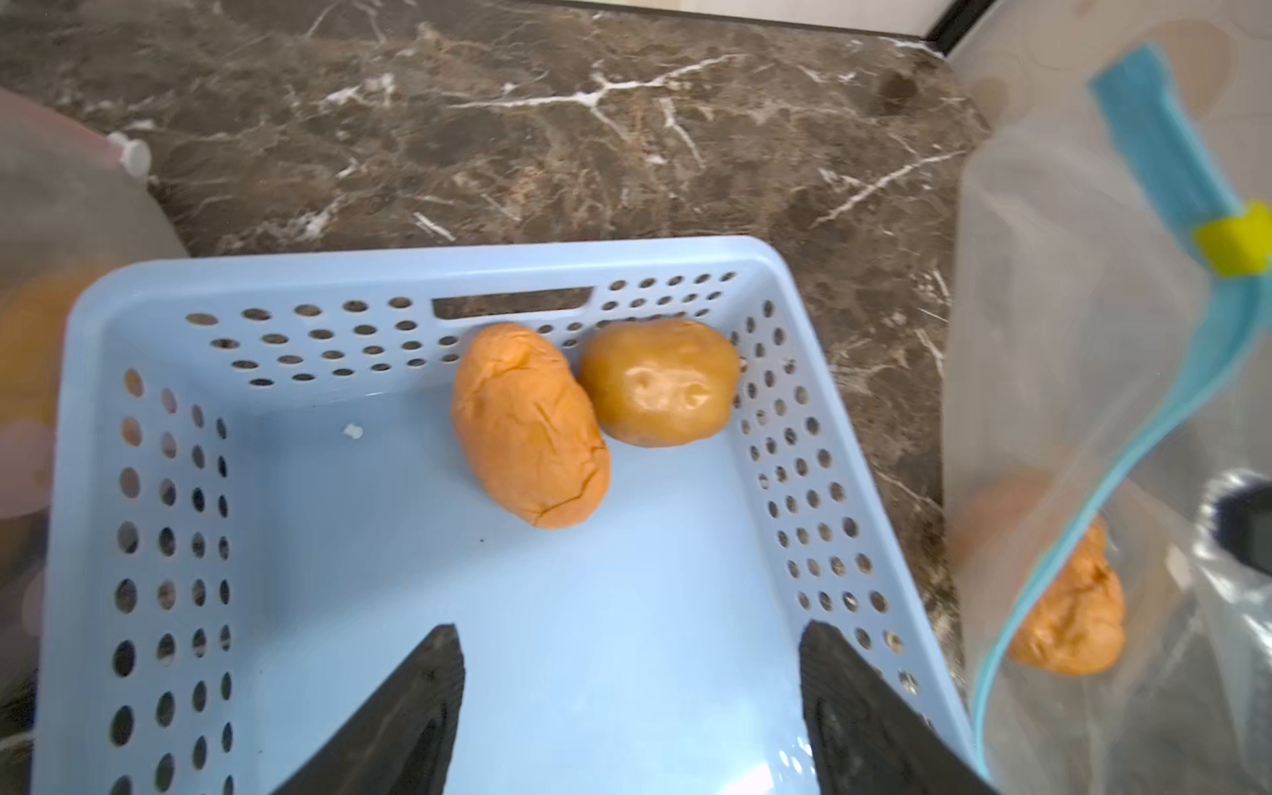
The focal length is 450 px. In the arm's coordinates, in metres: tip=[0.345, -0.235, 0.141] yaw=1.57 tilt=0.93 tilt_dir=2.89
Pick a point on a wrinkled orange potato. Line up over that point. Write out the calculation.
Wrinkled orange potato: at (530, 426)
Spot straight below the gripper: (546, 626)
Error right in the image ≈ -0.019 m
Error up in the image ≈ 0.070 m
Image right, in the arm's axes = (cos(yaw), sin(yaw)) = (cos(1.57), sin(1.57)) = (0.001, 1.000)
Image up, in the arm's axes = (-sin(yaw), cos(yaw)) = (-1.000, 0.001)
Move = error right · image right + error up · image up = -0.019 · (0.001, 1.000) + 0.070 · (-1.000, 0.001) = (-0.070, -0.019) m
New position = tip + move = (0.345, -0.235) + (-0.070, -0.019) = (0.275, -0.254) m
Distance to move = √((-0.070)² + (-0.019)²) = 0.073 m
Lined up to begin with (within 0.02 m)? 0.073 ≥ 0.02, so no
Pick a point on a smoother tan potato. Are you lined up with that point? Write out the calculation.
Smoother tan potato: at (661, 381)
Spot straight below the gripper: (546, 626)
Error right in the image ≈ 0.040 m
Error up in the image ≈ 0.098 m
Image right, in the arm's axes = (cos(yaw), sin(yaw)) = (cos(1.57), sin(1.57)) = (0.001, 1.000)
Image up, in the arm's axes = (-sin(yaw), cos(yaw)) = (-1.000, 0.001)
Move = error right · image right + error up · image up = 0.040 · (0.001, 1.000) + 0.098 · (-1.000, 0.001) = (-0.098, 0.040) m
New position = tip + move = (0.345, -0.235) + (-0.098, 0.040) = (0.247, -0.195) m
Distance to move = √((-0.098)² + 0.040²) = 0.106 m
Lined up (within 0.02 m)? 0.106 ≥ 0.02, so no
